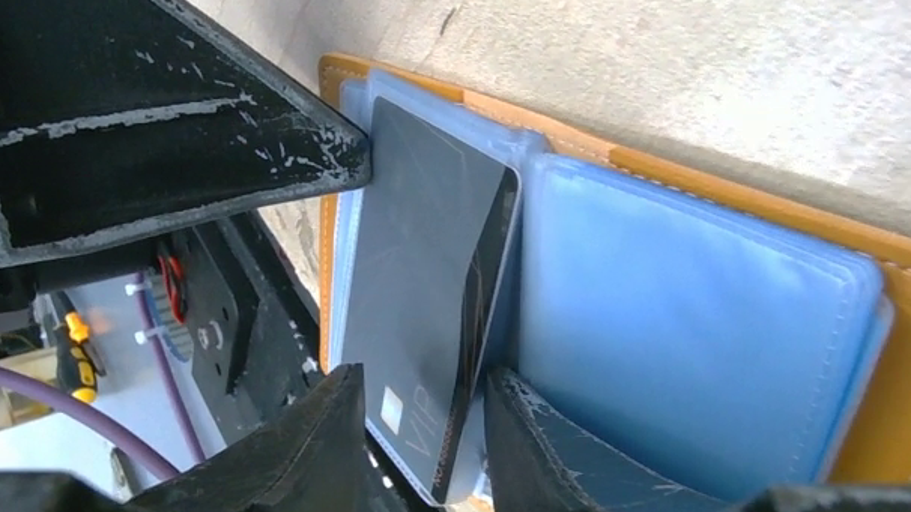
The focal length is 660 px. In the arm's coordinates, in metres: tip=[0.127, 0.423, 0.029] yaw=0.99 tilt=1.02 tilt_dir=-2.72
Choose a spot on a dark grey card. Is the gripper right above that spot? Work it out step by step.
Dark grey card: pixel (427, 274)
Going straight down, the gripper lands at: (436, 377)
Gap right in the picture ≈ -0.006 m
Gap up in the picture ≈ 0.022 m
Picture right, in the arm's axes = (cos(yaw), sin(yaw)) = (cos(0.99), sin(0.99)) = (0.549, 0.836)
Picture up, in the arm's axes = (-sin(yaw), cos(yaw)) = (-0.836, 0.549)
Move = gap right * picture right + gap up * picture up = -0.006 * (0.549, 0.836) + 0.022 * (-0.836, 0.549) = (-0.022, 0.007) m
Goal = tip + move = (0.127, 0.423) + (-0.022, 0.007) = (0.105, 0.430) m
Length of the move = sqrt((-0.022)^2 + 0.007^2) = 0.023 m
Lined up (within 0.02 m)? 0.023 >= 0.02, so no
